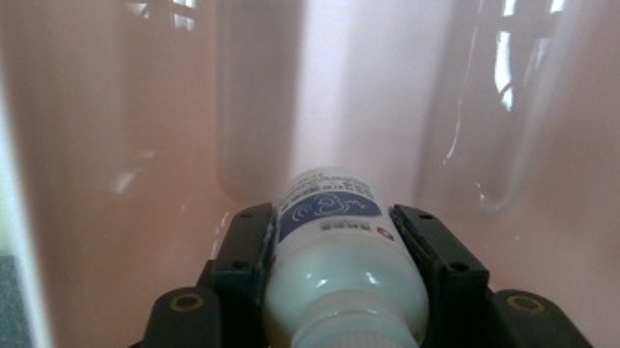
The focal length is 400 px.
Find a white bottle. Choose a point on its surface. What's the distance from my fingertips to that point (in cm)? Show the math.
Where the fingertips would meet: at (323, 244), depth: about 11.2 cm
White bottle: at (344, 308), depth: about 6.6 cm
Ahead = object depth - fingertip depth = 6.6 - 11.2 = -4.6 cm
Right of the fingertips: about 0.0 cm
Down from the fingertips: about 0.8 cm
Distance = sqrt(ahead^2 + right^2 + down^2) = sqrt((-4.6)^2 + 0.0^2 + 0.8^2) = 4.7 cm
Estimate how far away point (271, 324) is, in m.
0.075
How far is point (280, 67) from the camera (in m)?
0.168
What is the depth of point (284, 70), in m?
0.169
